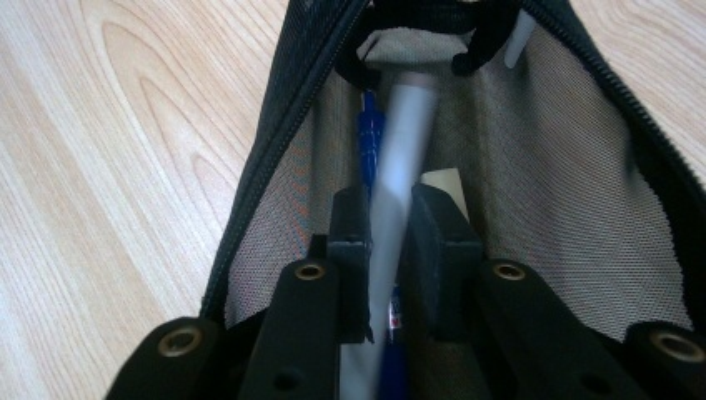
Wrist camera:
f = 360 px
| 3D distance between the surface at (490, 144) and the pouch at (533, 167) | 18 mm. |
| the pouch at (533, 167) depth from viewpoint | 138 mm. |
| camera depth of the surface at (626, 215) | 131 mm. |
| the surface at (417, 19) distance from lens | 125 mm. |
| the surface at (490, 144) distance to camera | 142 mm. |
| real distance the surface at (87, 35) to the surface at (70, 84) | 26 mm. |
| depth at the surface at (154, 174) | 158 mm. |
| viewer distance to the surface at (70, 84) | 173 mm. |
